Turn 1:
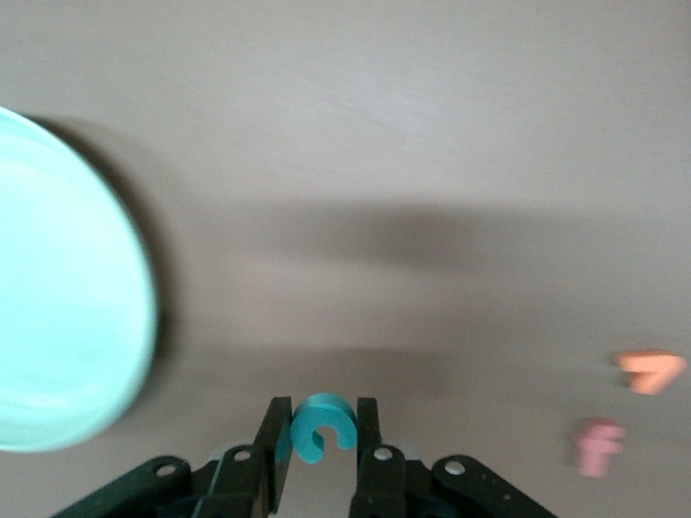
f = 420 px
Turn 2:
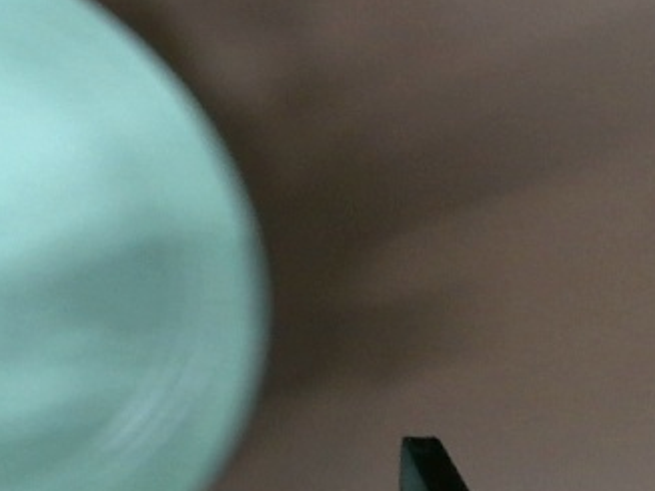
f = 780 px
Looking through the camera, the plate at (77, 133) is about 7.4 in away.
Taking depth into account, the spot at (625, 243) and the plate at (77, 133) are 6.2 in apart.
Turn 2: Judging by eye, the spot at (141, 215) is 7.8 in from the camera.
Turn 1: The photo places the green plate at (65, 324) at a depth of 9.7 in.
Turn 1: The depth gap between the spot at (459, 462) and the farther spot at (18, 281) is 5.3 in.
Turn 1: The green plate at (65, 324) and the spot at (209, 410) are 3.9 in apart.
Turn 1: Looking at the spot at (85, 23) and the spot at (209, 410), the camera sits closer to the spot at (85, 23).
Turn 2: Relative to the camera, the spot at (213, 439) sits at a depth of 8.4 in.
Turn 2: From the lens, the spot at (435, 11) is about 7.8 in away.
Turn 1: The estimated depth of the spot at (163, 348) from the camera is 9.8 in.
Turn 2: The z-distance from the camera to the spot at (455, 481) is 5.5 in.
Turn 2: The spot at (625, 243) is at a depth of 9.2 in.
